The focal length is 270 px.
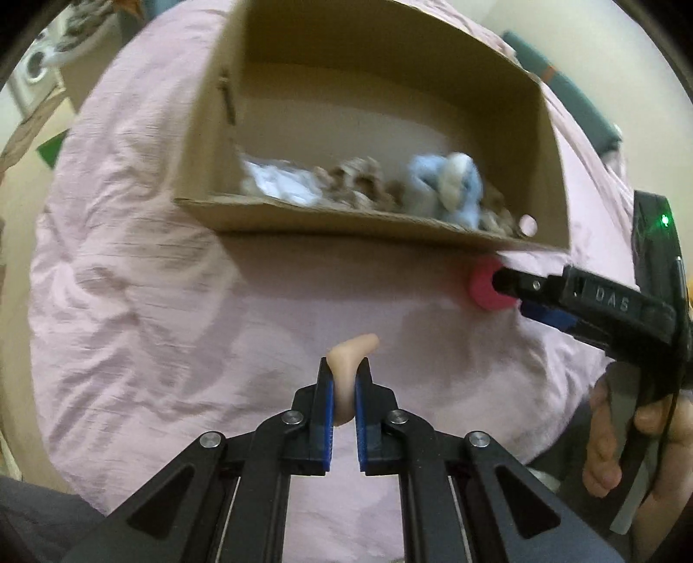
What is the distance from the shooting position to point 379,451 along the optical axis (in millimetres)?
68

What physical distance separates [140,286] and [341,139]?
0.674 ft

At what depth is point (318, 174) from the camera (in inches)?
7.93

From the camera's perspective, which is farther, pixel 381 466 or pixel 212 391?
pixel 212 391

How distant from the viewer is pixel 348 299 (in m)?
0.192

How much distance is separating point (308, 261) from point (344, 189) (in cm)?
6.5

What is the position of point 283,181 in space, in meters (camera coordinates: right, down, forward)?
(-0.043, -0.082, 0.178)

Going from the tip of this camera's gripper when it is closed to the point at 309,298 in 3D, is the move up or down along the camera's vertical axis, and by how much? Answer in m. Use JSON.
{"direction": "up", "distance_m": 0.032}

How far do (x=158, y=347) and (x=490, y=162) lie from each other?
0.358 metres

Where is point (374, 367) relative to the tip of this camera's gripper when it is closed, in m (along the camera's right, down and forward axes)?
(0.022, 0.016, 0.051)

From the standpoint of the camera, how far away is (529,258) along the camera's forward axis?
26.1cm

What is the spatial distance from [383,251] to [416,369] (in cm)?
9.5

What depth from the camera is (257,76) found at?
0.187 metres

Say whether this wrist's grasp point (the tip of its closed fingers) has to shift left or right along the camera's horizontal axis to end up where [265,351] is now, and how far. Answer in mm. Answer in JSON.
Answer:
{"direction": "left", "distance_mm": 51}

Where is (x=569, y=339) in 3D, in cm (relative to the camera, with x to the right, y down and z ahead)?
(26.7, 5.3, 22.9)

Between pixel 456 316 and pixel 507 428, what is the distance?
0.356ft

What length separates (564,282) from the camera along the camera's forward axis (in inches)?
4.59

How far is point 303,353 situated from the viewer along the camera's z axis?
17.2 cm

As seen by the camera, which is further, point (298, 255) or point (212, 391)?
point (298, 255)

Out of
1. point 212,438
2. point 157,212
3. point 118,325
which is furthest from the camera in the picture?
point 157,212

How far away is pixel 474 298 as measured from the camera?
21.2cm

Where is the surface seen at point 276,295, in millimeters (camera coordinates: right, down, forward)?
(-45, 1, 179)

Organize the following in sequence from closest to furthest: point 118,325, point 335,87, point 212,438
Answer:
1. point 212,438
2. point 118,325
3. point 335,87

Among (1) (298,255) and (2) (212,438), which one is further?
(1) (298,255)

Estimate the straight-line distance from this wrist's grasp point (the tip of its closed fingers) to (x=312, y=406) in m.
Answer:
0.044

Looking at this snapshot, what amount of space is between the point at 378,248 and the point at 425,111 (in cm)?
18.1

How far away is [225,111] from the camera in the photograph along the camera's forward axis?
16.5cm
